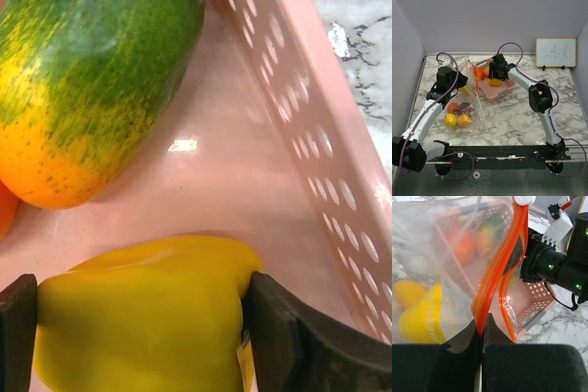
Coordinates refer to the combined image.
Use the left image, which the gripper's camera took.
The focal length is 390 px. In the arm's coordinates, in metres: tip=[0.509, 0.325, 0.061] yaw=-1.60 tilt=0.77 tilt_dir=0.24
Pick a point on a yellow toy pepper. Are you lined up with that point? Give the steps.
Yellow toy pepper: pixel (143, 340)
Spot straight below the gripper: (147, 281)
Gap right in the image ≈ 0.009 m
Gap up in the image ≈ -0.007 m
Image right, in the arm's axes = (cos(yaw), sin(yaw)) = (cos(-1.60), sin(-1.60)) = (-0.029, -1.000)
Image up, in the arm's axes = (-sin(yaw), cos(yaw)) = (1.000, -0.029)
Move = gap right × image right + gap up × image up = 0.009 × (-0.029, -1.000) + (-0.007) × (1.000, -0.029) = (-0.007, -0.009) m
Goal = tip + move = (0.509, 0.325) + (-0.007, -0.009) = (0.502, 0.316) m
Distance to move = √((-0.007)² + (-0.009)²) = 0.011 m
Lined up (within 0.02 m)? 0.011 < 0.02, so yes
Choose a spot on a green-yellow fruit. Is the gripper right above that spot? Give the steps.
Green-yellow fruit: pixel (79, 90)
Spot straight below the gripper: (147, 281)
Gap right in the image ≈ -0.014 m
Gap up in the image ≈ 0.067 m
Image right, in the arm's axes = (cos(yaw), sin(yaw)) = (cos(-1.60), sin(-1.60)) = (-0.029, -1.000)
Image up, in the arm's axes = (-sin(yaw), cos(yaw)) = (1.000, -0.029)
Move = gap right × image right + gap up × image up = -0.014 × (-0.029, -1.000) + 0.067 × (1.000, -0.029) = (0.067, 0.012) m
Goal = tip + move = (0.509, 0.325) + (0.067, 0.012) = (0.576, 0.337) m
Distance to move = √(0.067² + 0.012²) = 0.068 m
Lined up (within 0.02 m)? 0.068 ≥ 0.02, so no
